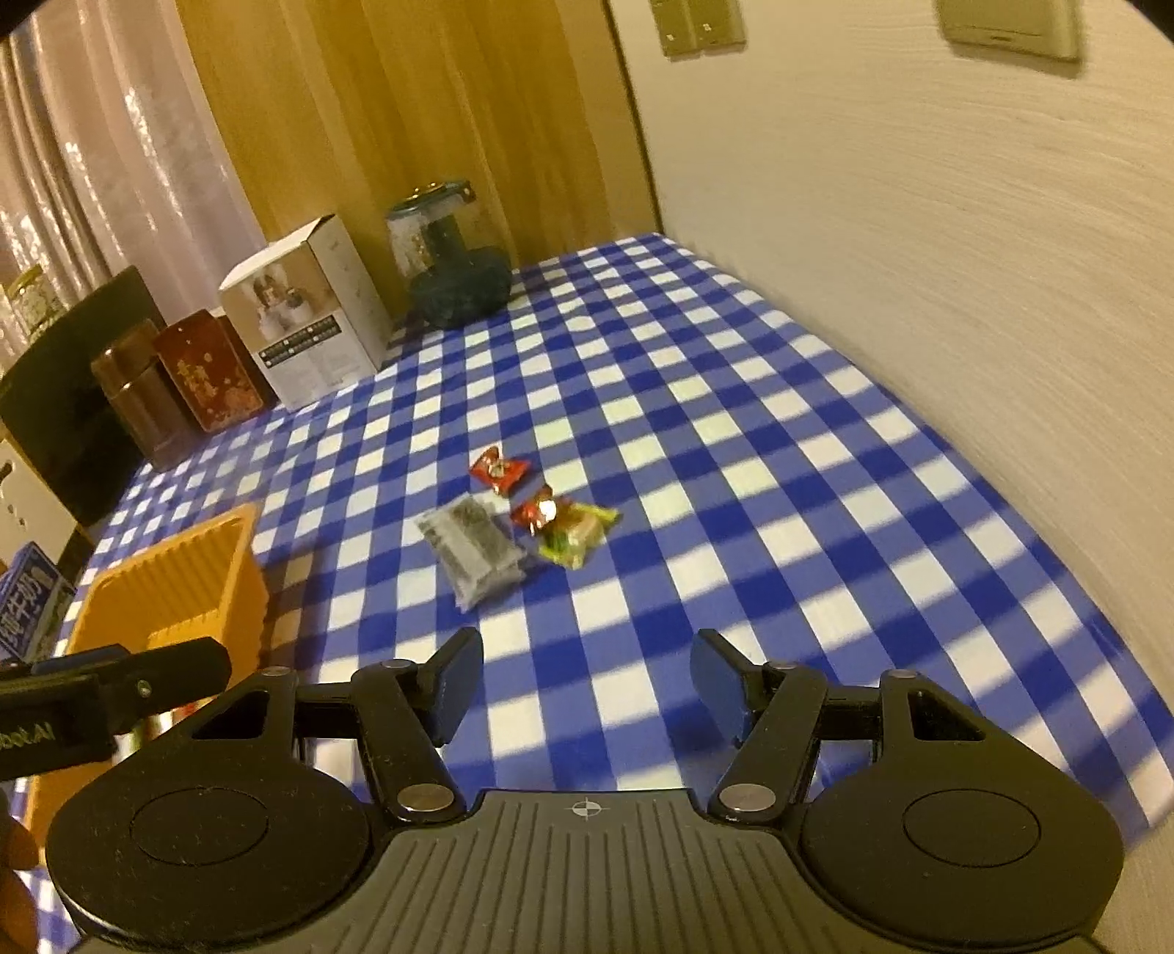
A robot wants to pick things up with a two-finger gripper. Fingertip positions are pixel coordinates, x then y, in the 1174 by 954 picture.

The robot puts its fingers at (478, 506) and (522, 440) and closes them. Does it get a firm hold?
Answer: No

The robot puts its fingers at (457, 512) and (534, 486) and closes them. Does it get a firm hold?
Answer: No

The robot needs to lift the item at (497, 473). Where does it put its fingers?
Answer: [[462, 472], [544, 472]]

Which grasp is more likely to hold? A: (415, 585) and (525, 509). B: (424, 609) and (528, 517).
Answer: A

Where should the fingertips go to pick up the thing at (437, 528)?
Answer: [[431, 578], [511, 522]]

